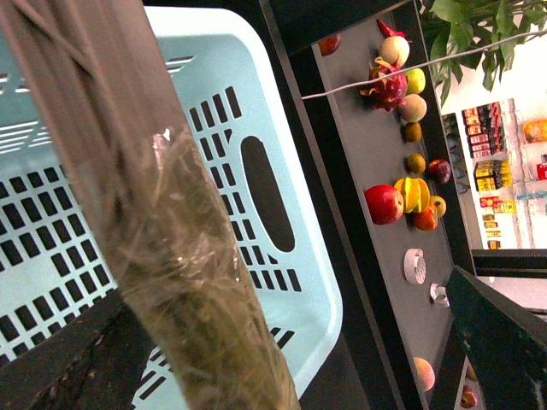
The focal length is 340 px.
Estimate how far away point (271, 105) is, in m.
0.27
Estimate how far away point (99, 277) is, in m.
0.34
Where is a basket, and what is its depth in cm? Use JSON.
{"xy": [54, 271], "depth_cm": 31.0}
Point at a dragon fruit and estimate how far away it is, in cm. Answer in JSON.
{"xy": [386, 93], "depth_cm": 85.4}
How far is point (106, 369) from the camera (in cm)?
7.4
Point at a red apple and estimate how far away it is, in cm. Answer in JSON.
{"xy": [385, 198], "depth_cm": 79.3}
